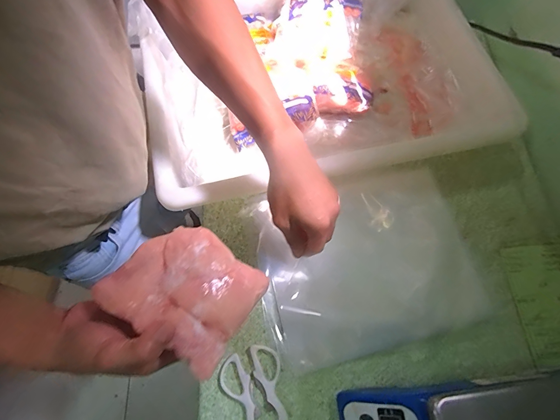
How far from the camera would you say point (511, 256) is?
0.52 m

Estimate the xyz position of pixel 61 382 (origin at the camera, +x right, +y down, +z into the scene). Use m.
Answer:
(-0.749, 0.592, 1.111)

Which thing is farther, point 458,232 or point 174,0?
point 458,232

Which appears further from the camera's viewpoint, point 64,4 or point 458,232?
point 458,232

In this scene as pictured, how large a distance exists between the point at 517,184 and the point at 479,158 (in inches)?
2.96

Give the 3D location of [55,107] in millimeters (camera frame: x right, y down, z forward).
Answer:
(-175, -80, 252)

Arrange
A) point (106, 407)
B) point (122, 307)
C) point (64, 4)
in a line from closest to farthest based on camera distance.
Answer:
point (64, 4)
point (122, 307)
point (106, 407)

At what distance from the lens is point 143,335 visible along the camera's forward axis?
28.7 centimetres

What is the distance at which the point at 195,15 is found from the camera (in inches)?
12.47

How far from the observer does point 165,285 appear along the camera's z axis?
331 millimetres

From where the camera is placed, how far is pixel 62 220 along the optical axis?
318mm

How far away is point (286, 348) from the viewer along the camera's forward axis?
1.490ft

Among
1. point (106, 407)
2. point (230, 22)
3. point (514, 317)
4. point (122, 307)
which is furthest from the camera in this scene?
point (106, 407)

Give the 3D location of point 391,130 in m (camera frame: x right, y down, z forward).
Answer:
(0.192, -0.138, 0.562)

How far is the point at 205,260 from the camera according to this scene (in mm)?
339

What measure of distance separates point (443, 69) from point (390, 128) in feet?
0.61

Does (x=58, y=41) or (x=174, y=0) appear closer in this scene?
(x=58, y=41)

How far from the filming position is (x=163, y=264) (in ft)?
1.11

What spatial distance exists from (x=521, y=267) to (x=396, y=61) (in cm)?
43.4

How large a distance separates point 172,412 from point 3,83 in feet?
4.03

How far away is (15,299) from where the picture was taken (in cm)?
32.2

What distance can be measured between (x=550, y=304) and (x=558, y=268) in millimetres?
65

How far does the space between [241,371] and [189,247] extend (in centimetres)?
20.7
